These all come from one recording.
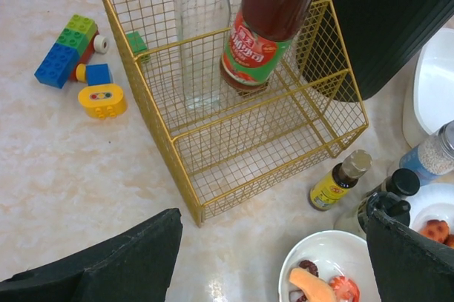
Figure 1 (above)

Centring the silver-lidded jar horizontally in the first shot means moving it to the left.
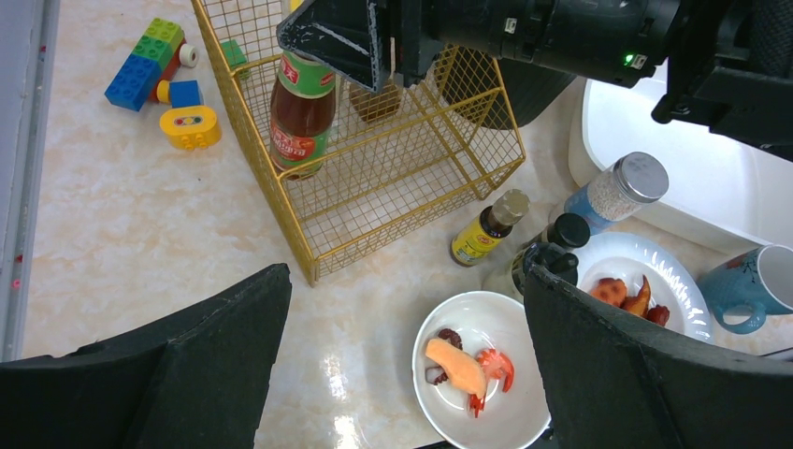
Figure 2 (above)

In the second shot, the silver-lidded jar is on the right.
